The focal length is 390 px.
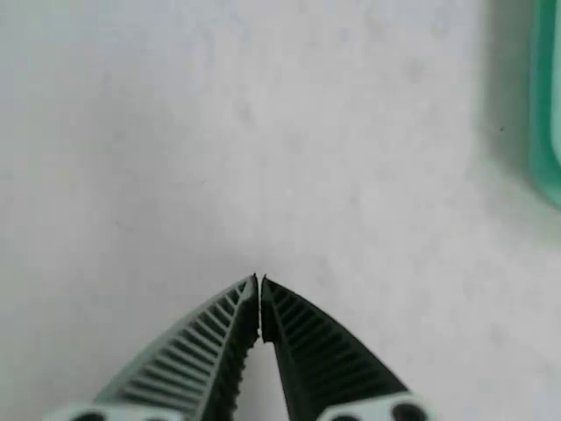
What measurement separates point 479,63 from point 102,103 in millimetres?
166

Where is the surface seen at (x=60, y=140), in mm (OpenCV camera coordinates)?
(-105, -33, 188)

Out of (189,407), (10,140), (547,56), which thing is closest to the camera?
(189,407)

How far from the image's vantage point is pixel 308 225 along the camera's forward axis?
16.3 centimetres

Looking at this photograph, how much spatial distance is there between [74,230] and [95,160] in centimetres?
3.3

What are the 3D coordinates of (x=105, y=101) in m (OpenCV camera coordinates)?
(-0.083, -0.052, 0.187)

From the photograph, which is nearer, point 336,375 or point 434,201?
point 336,375

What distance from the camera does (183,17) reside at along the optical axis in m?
0.186

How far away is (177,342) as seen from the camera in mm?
98

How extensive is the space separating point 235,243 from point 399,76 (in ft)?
0.320

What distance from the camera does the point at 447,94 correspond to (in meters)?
0.161

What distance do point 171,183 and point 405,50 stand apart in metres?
0.115

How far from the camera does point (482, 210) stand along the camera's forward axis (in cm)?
15.3

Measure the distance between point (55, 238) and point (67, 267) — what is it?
1.5cm

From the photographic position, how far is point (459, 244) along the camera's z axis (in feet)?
0.501

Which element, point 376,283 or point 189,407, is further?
point 376,283

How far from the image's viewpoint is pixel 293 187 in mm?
166

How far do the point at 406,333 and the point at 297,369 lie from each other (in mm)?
73

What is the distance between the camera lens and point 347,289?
15.7 cm

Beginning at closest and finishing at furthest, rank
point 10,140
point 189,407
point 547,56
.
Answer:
point 189,407
point 547,56
point 10,140

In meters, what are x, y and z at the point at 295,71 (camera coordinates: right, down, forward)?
(0.006, -0.061, 0.173)

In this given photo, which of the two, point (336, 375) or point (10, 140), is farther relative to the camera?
point (10, 140)

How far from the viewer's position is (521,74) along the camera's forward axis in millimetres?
156
